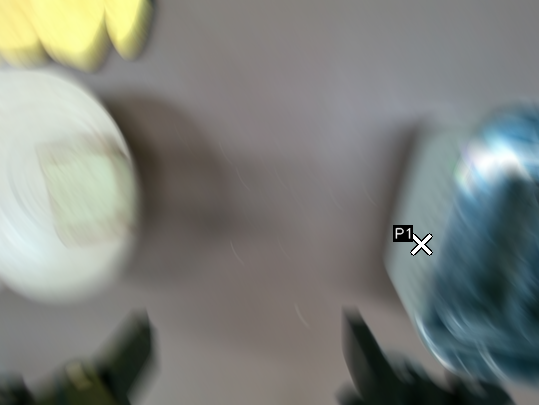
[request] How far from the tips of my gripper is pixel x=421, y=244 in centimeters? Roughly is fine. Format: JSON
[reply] {"estimate_cm": 25}
